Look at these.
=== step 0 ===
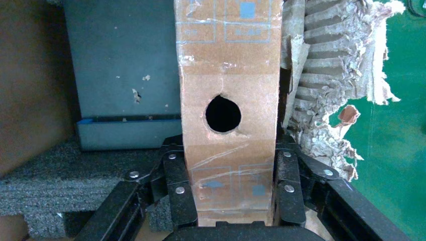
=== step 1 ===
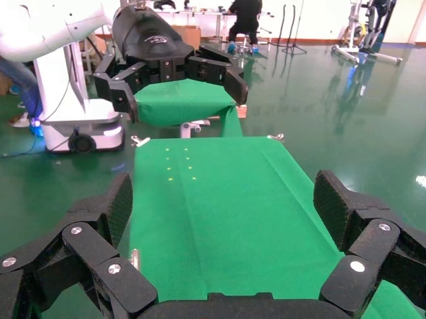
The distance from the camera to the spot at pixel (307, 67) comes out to 393.1 cm.
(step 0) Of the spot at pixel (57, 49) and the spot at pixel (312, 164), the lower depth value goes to the spot at pixel (312, 164).
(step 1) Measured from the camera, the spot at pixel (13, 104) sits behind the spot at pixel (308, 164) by 67.6 cm.
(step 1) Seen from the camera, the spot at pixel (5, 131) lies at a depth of 223.6 cm.
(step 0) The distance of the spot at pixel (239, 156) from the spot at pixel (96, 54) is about 25.1 cm.
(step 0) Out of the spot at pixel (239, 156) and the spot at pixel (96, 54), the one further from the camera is the spot at pixel (96, 54).
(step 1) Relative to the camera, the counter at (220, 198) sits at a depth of 85.8 cm.
